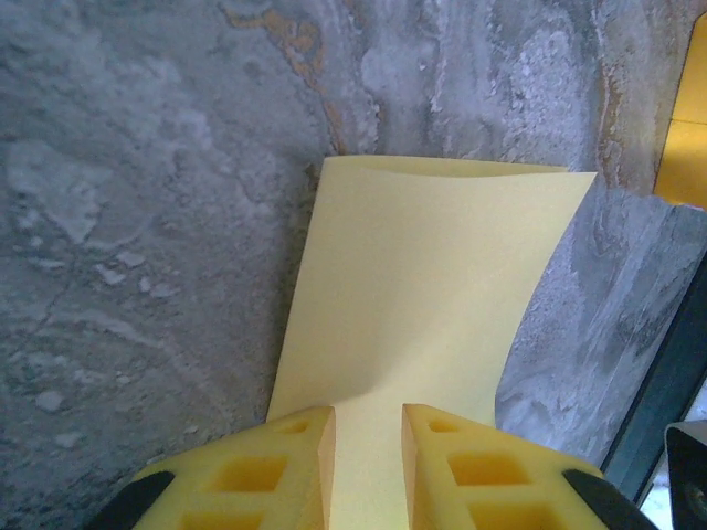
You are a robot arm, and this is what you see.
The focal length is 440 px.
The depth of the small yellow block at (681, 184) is 19.5 cm.
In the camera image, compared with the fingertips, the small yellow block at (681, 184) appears higher.
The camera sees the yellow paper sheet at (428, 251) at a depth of 9.0 cm.
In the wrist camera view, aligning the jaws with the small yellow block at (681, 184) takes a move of 14.4 cm right and 2.1 cm up.
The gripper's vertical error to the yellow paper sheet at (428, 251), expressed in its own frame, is 3.6 cm up.
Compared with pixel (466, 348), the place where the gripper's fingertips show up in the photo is lower.
